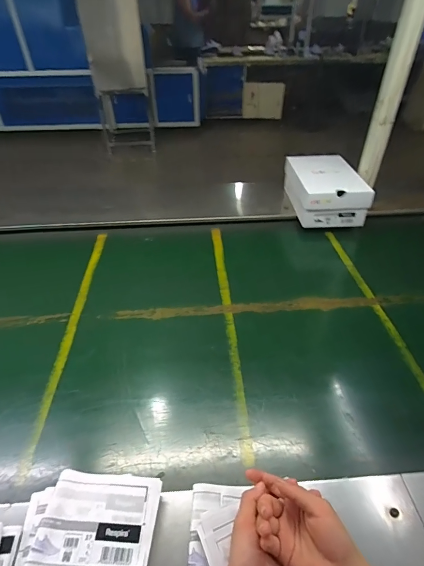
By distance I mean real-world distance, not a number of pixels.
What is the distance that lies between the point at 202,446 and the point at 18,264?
76.9 centimetres

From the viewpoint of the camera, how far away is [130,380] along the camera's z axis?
25.06 inches

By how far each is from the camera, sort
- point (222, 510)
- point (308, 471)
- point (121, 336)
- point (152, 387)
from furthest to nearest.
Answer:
point (121, 336) → point (152, 387) → point (308, 471) → point (222, 510)

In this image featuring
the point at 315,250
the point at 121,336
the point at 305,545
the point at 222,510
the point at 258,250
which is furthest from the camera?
the point at 258,250

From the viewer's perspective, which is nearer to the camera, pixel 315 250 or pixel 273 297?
pixel 315 250

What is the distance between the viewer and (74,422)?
57.3cm

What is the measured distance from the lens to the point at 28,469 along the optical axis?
0.517 meters

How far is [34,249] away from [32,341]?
1.277 ft

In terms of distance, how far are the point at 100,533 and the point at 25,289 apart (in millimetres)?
727

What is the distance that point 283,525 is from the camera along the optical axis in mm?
393

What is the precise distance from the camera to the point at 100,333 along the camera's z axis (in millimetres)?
721

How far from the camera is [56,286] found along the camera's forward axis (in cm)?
97.8

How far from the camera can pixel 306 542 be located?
0.379 m

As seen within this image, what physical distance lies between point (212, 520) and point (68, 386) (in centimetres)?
35.3

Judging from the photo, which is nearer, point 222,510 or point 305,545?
point 305,545

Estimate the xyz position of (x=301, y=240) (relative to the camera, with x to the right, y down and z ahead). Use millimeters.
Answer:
(304, -144, 1142)

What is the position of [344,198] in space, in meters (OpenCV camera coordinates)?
(0.376, -0.238, 0.951)

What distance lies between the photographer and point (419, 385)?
63.4 centimetres

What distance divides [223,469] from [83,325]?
42.6 centimetres

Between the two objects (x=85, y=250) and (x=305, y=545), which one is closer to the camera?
(x=305, y=545)

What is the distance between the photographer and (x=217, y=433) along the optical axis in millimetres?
559

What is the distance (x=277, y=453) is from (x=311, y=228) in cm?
71.0

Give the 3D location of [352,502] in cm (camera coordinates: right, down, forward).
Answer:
(19.3, 30.1, 46.2)
